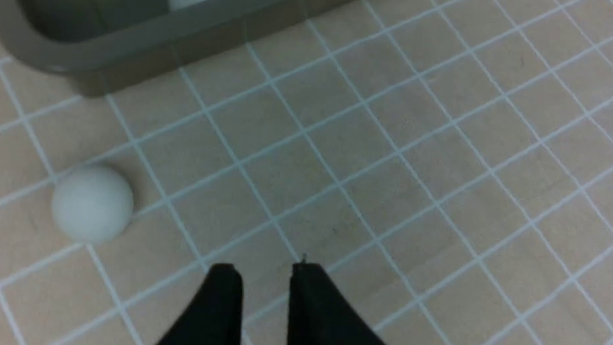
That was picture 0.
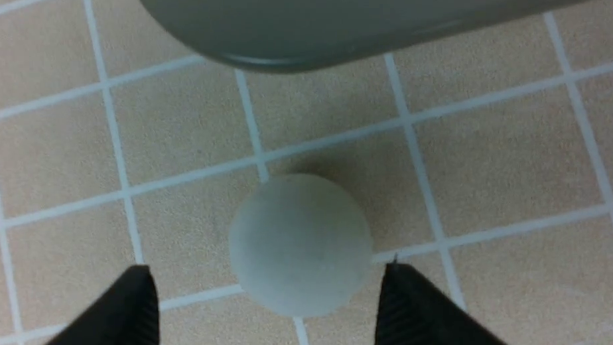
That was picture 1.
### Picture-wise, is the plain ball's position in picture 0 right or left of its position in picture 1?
Left.

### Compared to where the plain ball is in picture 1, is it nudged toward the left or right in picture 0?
Left.

